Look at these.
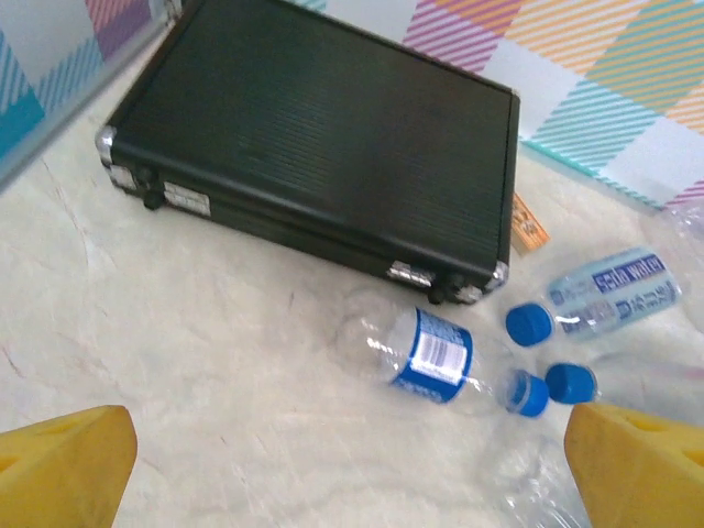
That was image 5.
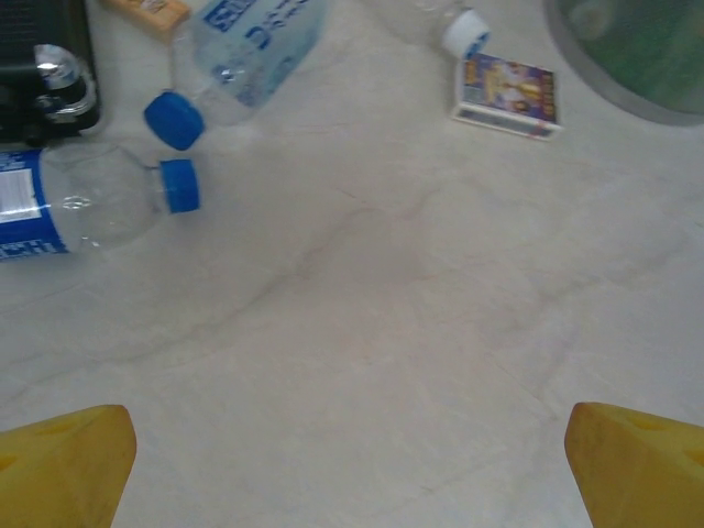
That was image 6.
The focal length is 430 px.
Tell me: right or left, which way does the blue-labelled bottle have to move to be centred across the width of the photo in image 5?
Left

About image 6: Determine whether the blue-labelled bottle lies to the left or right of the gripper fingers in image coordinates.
Left

